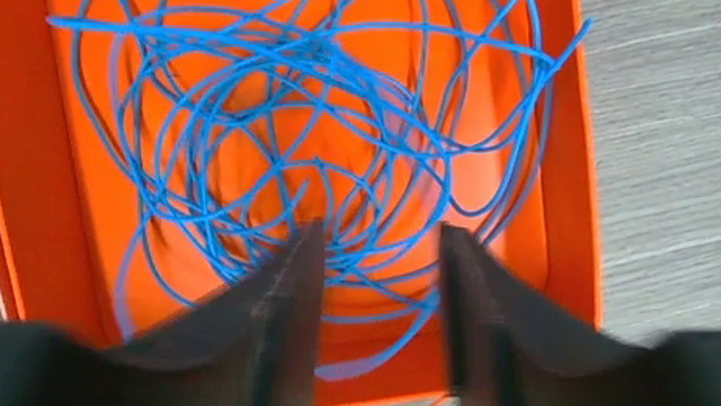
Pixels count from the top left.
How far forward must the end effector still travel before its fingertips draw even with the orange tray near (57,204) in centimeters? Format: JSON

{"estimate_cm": 4.7}

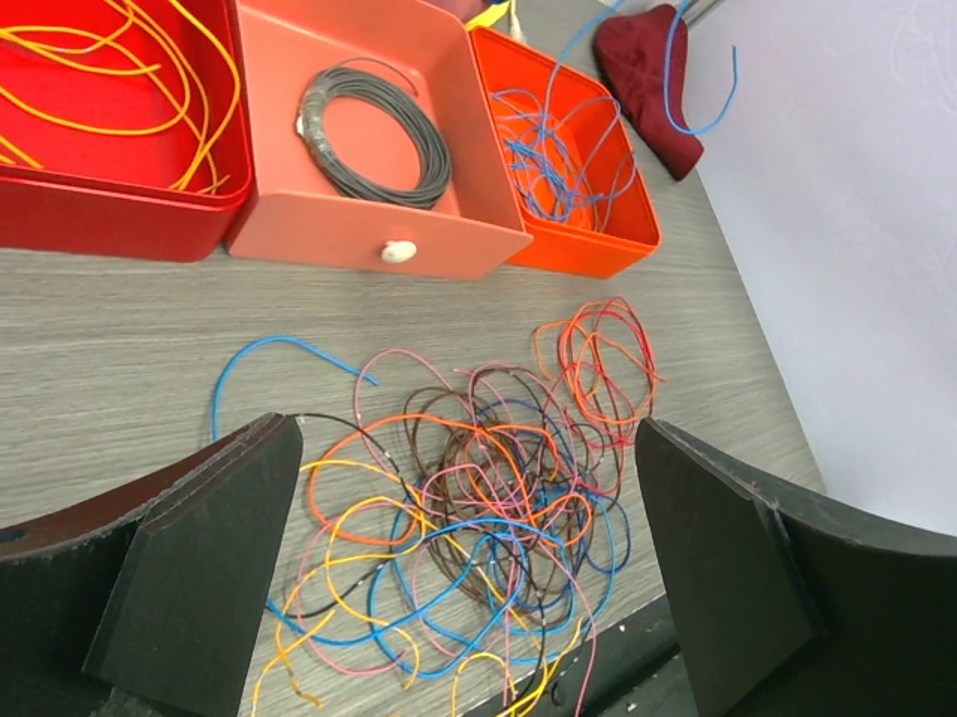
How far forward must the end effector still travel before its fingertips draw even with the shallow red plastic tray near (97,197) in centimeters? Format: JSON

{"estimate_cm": 12.8}

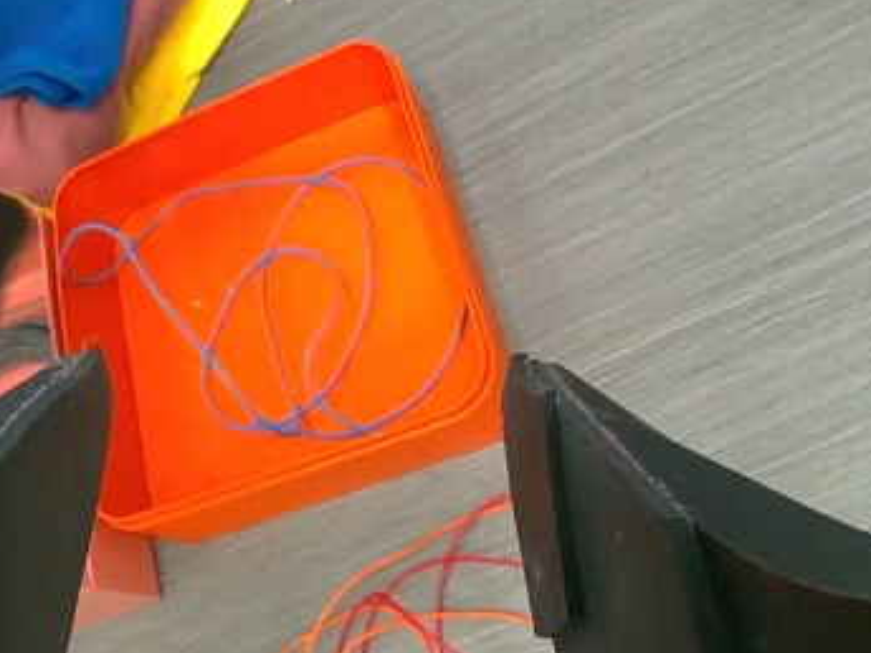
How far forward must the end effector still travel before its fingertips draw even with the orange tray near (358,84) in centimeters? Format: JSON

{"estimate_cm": 29.5}

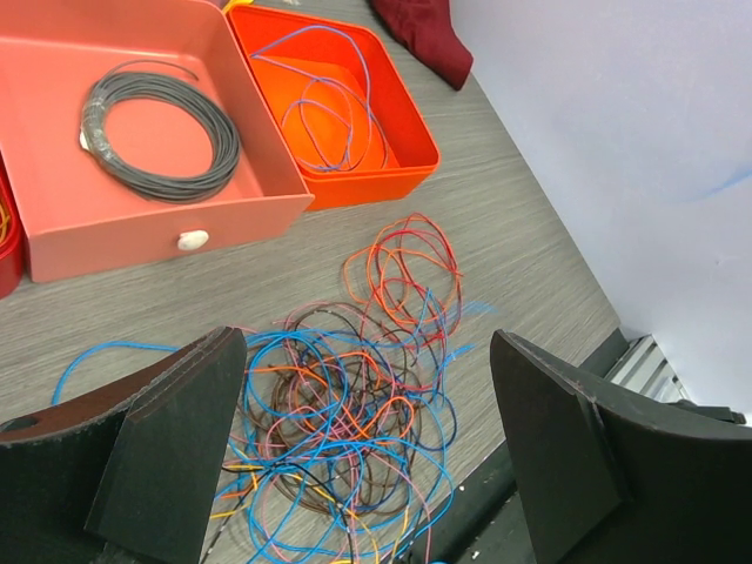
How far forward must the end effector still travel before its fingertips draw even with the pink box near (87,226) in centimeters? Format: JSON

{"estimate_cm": 10.4}

